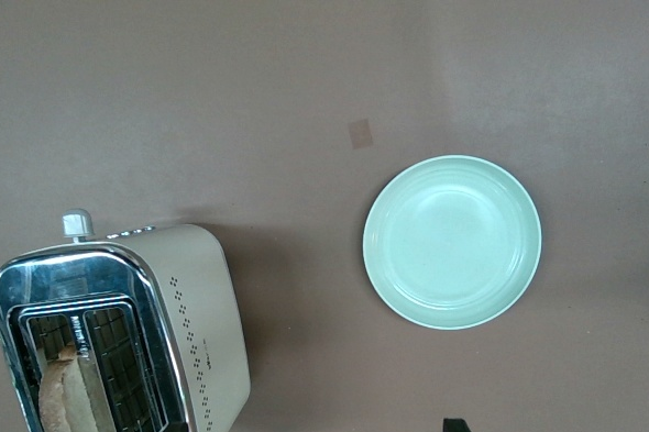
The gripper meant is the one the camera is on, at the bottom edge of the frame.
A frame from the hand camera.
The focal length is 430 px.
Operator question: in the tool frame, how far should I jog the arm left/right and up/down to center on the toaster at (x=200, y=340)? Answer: Shift 13.0cm to the left and 2.8cm down.
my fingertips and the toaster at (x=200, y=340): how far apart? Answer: Something like 27.6cm.
